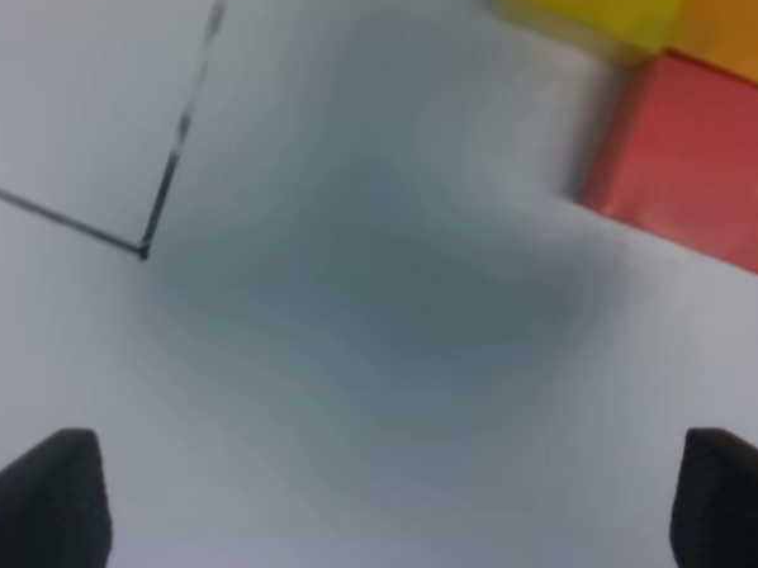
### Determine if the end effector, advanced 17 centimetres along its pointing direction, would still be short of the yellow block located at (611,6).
No

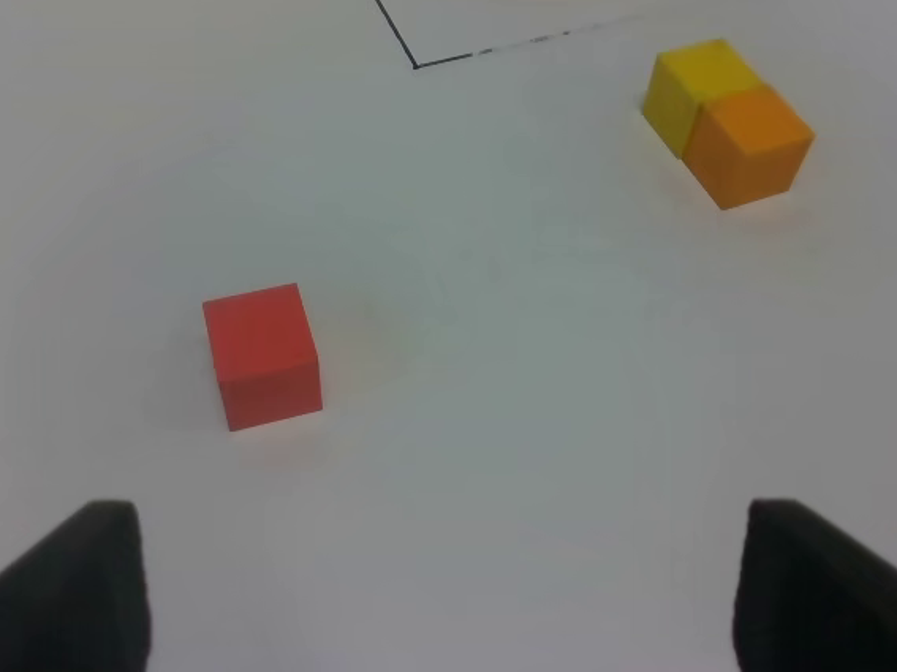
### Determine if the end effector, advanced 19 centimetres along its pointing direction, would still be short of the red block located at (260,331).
Yes

